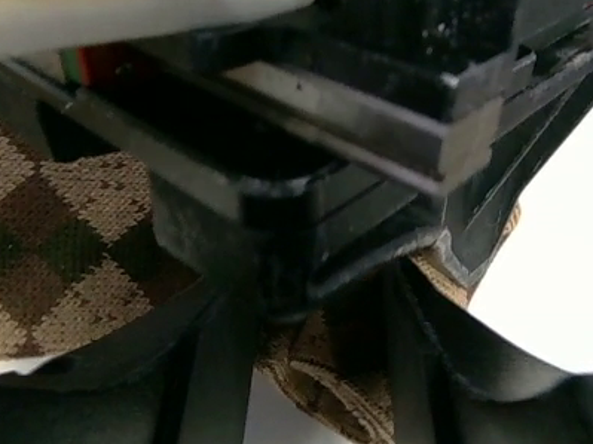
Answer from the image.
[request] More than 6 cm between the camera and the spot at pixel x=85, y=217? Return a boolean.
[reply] true
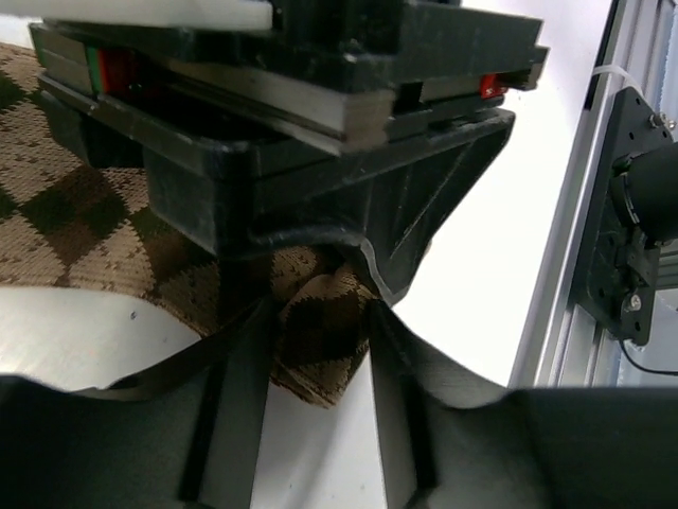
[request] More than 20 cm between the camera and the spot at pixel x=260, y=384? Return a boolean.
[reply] false
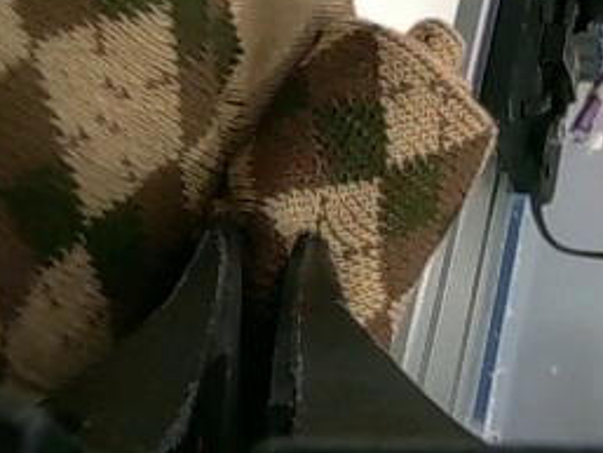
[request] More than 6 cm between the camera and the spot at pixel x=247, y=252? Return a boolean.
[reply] true
